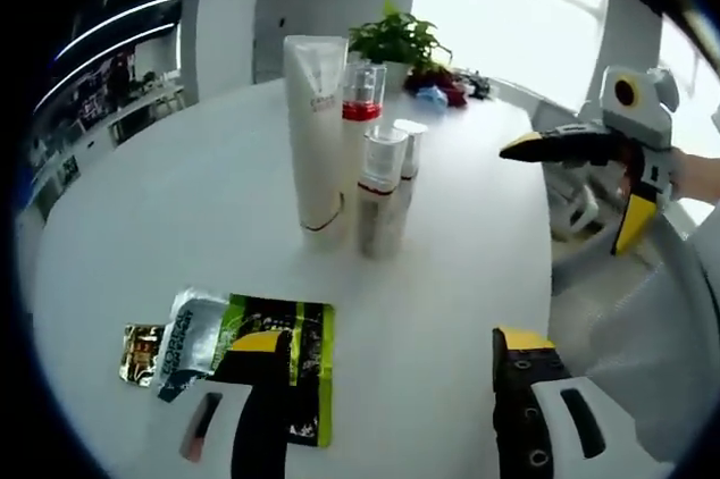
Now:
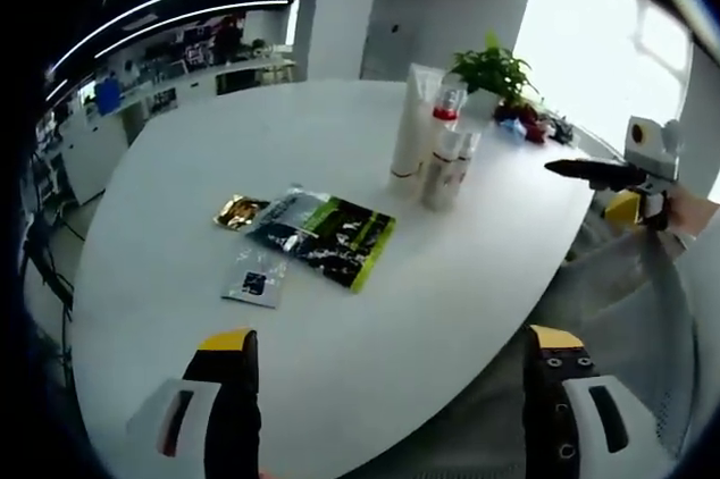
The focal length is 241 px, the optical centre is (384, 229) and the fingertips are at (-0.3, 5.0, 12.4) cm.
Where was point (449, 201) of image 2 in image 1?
[395, 241]
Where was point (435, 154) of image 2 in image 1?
[363, 187]
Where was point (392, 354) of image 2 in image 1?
out of view
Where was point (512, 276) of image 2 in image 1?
[504, 306]
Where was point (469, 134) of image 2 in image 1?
[411, 138]
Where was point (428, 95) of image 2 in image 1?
[328, 88]
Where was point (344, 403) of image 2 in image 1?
out of view
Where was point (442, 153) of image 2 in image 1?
[374, 184]
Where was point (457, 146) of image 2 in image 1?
[395, 164]
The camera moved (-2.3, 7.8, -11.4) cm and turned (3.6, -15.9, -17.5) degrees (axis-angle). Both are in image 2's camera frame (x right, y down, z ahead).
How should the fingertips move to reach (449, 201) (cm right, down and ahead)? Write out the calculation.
In image 1: (395, 241)
Lens distortion: small
Without the rotation = (395, 241) rotated by (-3.6, 15.9, 17.5) degrees = (457, 271)
Shift in y = 271 - 201 = 70 px
Pixels from centre = 271 - 229 = 42 px
Depth = (focal length · move down - pixels from centre · move ahead) / shift = (241 · 7.8 - 42 · (-11.4)) / 70 = (1879.8 - (-478.8)) / 70 = 2358.6 / 70 = 33.7 cm
Right of the camera ≈ 9.4 cm
Down from the camera ≈ -4.1 cm
From the fingertips = (right, down, depth) - fingertips = (9.4, -4.1, 33.7) - (-0.3, 5.0, 12.4) = (9.7, -9.1, 21.3) cm
Between the fingers? no
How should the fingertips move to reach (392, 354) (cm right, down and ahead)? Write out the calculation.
In image 1: out of view, so can't triangulate
Depth by eye ≈ 18.6 cm
Right of the camera ≈ 0.7 cm
Down from the camera ≈ 10.7 cm
From the fingertips = (right, down, depth) - fingertips = (0.7, 10.7, 18.6) - (-0.3, 5.0, 12.4) = (1.0, 5.7, 6.2) cm
Between the fingers? no
